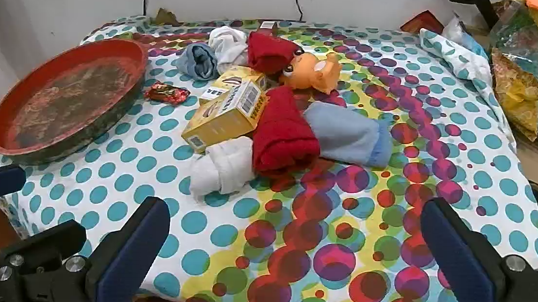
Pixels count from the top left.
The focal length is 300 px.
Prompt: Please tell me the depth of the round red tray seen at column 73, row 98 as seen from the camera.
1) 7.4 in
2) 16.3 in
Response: 2

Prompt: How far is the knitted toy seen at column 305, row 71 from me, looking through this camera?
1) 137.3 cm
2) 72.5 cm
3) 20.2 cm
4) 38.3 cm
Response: 4

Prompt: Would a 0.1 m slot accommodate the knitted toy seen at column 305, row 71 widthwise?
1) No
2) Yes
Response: 2

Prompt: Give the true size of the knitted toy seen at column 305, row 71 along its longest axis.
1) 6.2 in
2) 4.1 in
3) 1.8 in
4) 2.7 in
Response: 4

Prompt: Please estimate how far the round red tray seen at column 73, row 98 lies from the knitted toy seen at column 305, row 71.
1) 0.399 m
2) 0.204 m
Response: 1

